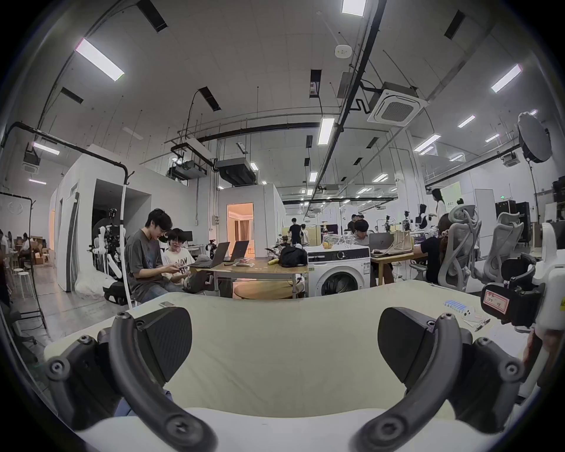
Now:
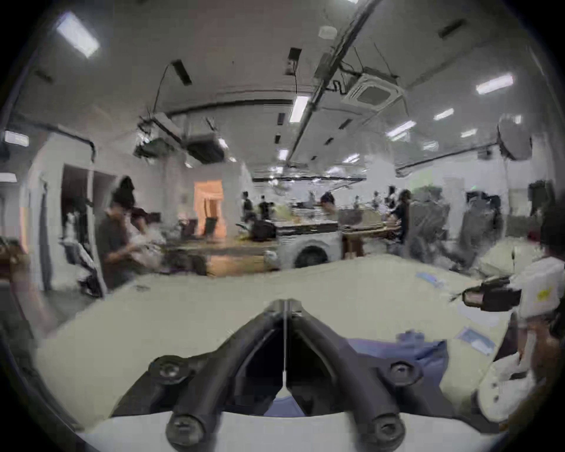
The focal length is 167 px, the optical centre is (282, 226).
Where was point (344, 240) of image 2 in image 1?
[374, 265]
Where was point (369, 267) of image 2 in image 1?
[400, 294]
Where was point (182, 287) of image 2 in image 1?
[208, 307]
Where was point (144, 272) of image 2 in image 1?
[172, 290]
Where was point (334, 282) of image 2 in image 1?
[362, 311]
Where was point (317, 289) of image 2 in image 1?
[344, 319]
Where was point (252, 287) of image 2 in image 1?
[278, 313]
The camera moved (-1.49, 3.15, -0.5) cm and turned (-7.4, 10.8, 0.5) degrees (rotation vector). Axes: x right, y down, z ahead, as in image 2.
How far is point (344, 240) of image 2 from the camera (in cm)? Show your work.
In image 1: (374, 265)
Lens distortion: too large to triangulate
Depth by eye ≈ 152.7 cm
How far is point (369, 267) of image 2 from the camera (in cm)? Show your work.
In image 1: (400, 294)
Lens distortion: too large to triangulate
Depth by eye ≈ 101.7 cm
